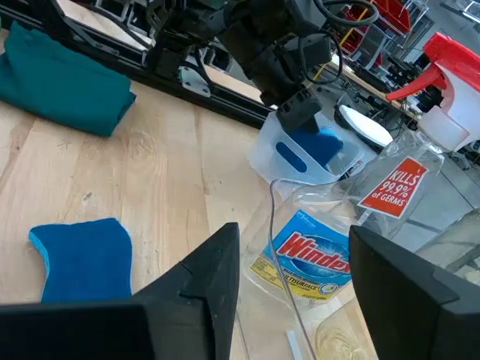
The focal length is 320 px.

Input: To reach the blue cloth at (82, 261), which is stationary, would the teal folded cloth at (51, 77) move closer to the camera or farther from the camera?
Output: closer
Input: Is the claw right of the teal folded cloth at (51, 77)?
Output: yes
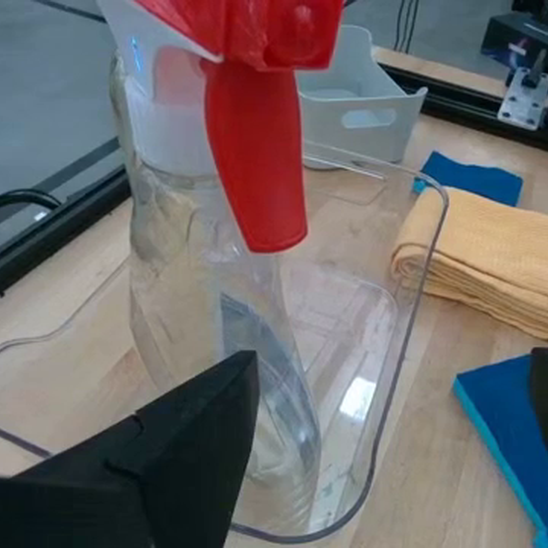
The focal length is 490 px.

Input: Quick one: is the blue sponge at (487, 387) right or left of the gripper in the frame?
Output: right
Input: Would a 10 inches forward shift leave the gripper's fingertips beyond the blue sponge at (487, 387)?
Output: yes
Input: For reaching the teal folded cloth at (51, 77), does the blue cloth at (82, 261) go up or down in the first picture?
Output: up
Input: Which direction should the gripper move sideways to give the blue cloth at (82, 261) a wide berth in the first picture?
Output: right
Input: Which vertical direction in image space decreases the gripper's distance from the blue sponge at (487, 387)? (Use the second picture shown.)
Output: down
